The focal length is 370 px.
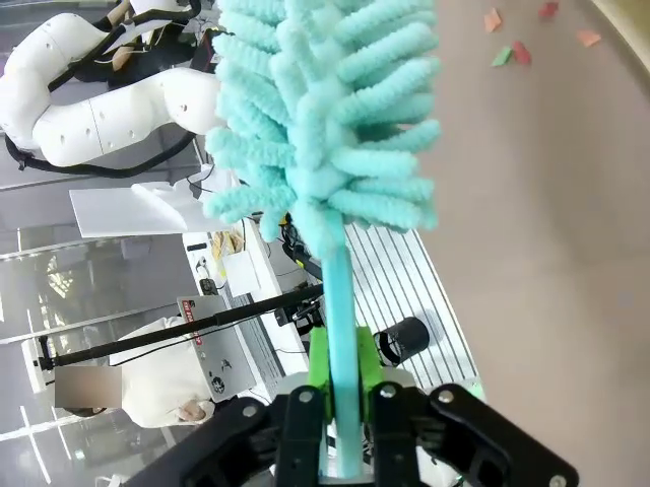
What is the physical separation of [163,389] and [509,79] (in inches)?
62.35

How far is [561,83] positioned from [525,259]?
22.6 centimetres

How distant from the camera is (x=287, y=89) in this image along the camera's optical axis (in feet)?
0.33

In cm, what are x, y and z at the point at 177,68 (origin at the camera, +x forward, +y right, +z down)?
(60.0, -28.5, -35.1)

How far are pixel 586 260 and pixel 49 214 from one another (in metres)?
3.13

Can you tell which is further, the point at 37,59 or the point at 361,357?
the point at 37,59

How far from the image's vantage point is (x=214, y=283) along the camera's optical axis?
1247 millimetres

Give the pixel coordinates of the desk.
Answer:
[548,255]

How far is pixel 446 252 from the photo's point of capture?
51.2 cm

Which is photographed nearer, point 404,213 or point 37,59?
point 404,213

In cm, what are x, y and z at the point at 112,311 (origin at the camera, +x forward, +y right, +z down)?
(227.5, -152.3, 43.6)

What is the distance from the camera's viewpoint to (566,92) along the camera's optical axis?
0.33 meters

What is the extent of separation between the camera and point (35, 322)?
1.87 meters

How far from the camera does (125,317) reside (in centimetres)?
233.5

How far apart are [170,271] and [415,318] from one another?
2.43 meters

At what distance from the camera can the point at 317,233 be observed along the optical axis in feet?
0.37

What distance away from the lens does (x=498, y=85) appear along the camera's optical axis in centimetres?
40.0

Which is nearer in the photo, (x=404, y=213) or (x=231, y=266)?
(x=404, y=213)
